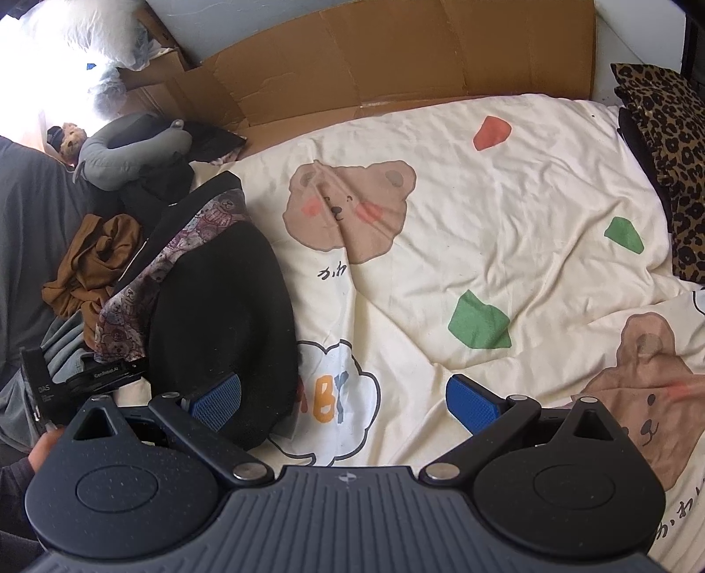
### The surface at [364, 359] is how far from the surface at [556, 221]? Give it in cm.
26.7

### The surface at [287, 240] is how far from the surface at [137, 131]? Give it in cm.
58.6

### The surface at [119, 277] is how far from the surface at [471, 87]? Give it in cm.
71.0

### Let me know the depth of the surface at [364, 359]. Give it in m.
0.325

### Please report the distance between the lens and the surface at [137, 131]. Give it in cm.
62.0

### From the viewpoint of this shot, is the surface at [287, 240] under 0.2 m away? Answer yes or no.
No

